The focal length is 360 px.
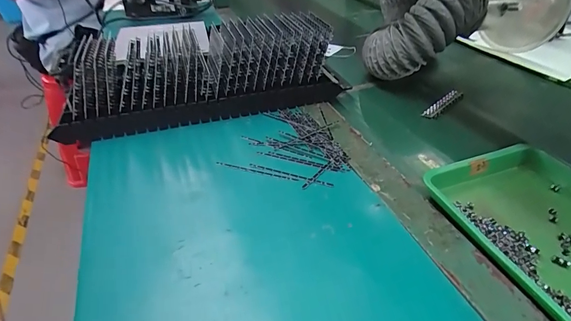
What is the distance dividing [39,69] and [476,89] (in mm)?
1400

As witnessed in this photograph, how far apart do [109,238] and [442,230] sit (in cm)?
33.4

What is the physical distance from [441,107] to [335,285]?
0.388 m

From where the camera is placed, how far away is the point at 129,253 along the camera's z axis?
1.117 feet

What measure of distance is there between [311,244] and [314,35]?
13.45 inches

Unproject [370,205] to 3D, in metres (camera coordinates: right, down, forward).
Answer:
(0.092, 0.048, 0.384)

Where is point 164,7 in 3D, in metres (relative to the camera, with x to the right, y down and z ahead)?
(-0.309, -0.391, 0.916)

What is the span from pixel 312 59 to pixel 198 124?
0.206 m

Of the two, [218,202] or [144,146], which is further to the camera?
[144,146]

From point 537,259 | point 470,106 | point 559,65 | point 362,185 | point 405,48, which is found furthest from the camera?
point 559,65

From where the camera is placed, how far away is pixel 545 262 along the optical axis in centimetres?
32.4

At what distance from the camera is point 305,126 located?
0.517 metres

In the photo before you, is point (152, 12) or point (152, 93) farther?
point (152, 12)

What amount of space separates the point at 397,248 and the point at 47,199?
1696 millimetres

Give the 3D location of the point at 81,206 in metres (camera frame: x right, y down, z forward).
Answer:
(-0.913, 0.206, 1.597)

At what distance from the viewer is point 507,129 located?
2.259 feet

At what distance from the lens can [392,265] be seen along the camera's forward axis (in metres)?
0.322

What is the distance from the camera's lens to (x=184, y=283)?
0.313m

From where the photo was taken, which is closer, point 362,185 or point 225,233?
point 225,233

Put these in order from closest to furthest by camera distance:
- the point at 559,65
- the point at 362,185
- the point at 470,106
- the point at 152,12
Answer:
the point at 362,185 < the point at 470,106 < the point at 559,65 < the point at 152,12

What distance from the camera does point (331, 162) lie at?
451 millimetres

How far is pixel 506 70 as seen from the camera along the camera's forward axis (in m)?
0.730

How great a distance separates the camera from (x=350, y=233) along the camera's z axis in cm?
35.9
